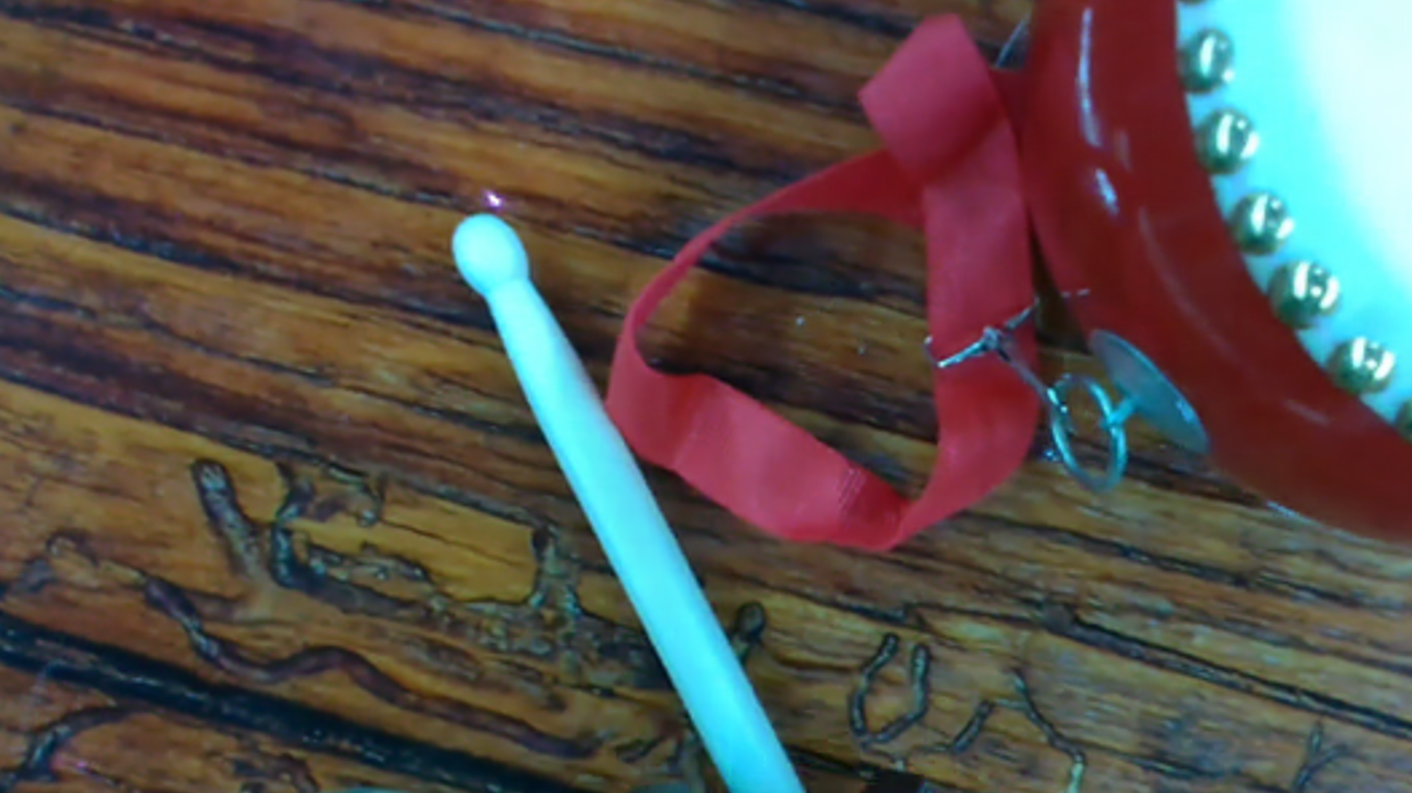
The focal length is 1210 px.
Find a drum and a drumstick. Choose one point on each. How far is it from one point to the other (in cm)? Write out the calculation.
Drum: at (1330, 196), depth ≈ 17.9 cm
Drumstick: at (593, 451), depth ≈ 27.0 cm
Difference across the image ≈ 12.8 cm
Depth difference = 27.0 − 17.9 = 9.1 cm
Distance = √(difference across the image² + depth difference²) = √(12.8² + 9.1²) = 15.7 cm
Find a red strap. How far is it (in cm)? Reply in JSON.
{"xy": [939, 180], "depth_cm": 26.1}
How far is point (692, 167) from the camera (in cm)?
28.5
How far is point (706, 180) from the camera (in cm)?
28.5
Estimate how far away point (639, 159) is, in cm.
28.4
